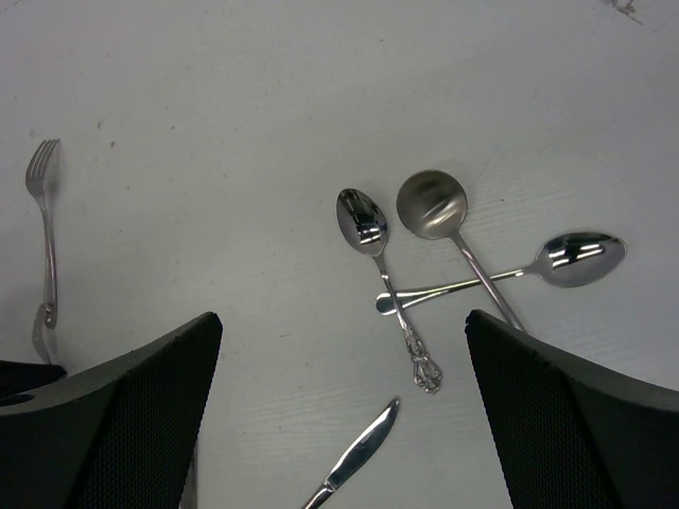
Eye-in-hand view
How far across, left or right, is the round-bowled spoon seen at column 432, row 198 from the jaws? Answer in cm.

5.9 right

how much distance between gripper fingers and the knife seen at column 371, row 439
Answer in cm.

21.4

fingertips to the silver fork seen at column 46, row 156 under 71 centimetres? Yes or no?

yes

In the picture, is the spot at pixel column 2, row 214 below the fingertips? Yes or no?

no

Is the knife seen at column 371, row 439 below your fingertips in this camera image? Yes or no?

yes

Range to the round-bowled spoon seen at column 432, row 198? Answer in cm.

28.7

